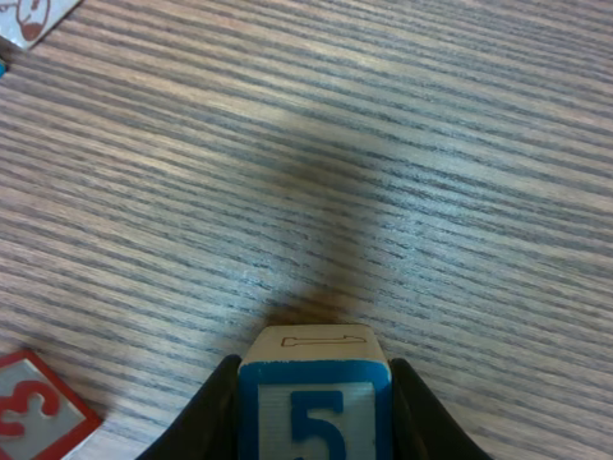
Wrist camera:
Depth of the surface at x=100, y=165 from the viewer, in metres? Somewhere near 0.116 metres.
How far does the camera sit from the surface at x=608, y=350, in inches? Around 4.3 inches.
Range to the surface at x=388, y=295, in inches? The camera is 4.4 inches from the surface at x=388, y=295.
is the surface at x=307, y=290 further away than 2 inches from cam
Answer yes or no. yes
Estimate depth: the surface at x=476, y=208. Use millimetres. About 110 millimetres.
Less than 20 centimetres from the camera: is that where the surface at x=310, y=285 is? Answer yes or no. yes
